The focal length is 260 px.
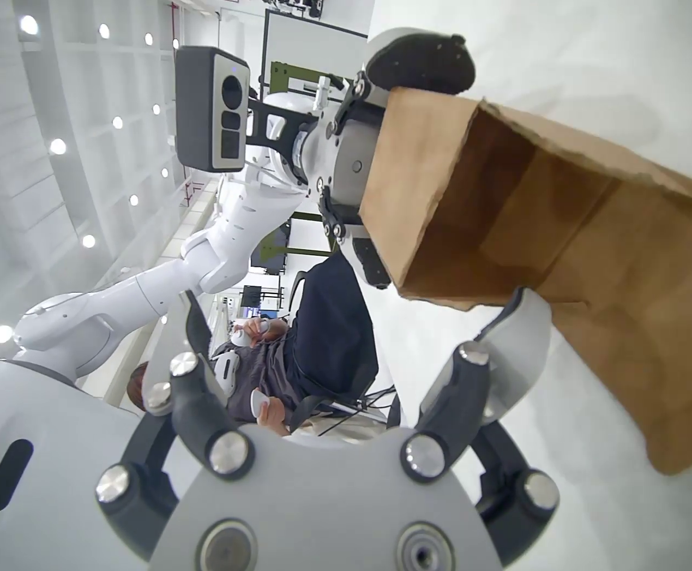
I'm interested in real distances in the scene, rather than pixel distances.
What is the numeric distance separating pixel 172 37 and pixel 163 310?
8.346m

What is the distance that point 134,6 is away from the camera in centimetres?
396.3

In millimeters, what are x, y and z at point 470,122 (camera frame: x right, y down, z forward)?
(40, -52, 79)

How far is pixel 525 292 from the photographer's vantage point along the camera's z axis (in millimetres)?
88

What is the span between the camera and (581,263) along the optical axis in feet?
0.366

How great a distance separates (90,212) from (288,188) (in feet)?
19.722

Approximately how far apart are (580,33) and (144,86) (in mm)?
7538

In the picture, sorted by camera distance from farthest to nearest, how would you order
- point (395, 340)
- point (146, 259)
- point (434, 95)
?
point (146, 259), point (395, 340), point (434, 95)

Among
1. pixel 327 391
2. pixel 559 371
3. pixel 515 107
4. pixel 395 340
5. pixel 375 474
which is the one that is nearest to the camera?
pixel 375 474

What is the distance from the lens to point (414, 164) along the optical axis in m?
0.110

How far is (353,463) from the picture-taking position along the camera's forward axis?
0.193ft

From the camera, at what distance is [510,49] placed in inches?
5.75

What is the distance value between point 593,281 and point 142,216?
7.295 m

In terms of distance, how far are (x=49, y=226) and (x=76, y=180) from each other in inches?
34.94

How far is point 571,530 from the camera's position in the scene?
0.365 feet

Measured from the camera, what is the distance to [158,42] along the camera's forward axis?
188.11 inches

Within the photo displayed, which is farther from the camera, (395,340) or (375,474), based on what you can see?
(395,340)

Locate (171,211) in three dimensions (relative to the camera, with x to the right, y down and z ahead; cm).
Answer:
(-436.5, -184.1, 608.8)

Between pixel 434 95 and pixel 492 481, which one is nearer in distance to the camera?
pixel 492 481

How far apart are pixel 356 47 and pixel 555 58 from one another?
5.287 feet

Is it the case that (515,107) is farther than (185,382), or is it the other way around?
(515,107)

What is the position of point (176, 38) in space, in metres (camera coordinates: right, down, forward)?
(-3.981, -5.798, 5.240)

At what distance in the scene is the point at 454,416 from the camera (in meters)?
0.062
